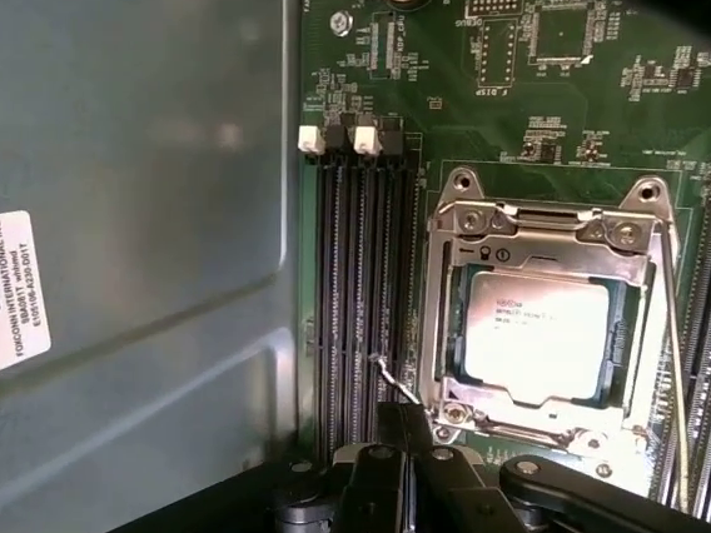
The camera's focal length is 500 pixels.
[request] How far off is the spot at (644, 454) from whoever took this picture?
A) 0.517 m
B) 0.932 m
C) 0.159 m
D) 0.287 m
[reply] C)
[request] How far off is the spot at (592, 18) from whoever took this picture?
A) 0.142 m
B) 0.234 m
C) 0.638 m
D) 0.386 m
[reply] A)
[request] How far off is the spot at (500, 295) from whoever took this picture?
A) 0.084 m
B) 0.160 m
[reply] B)
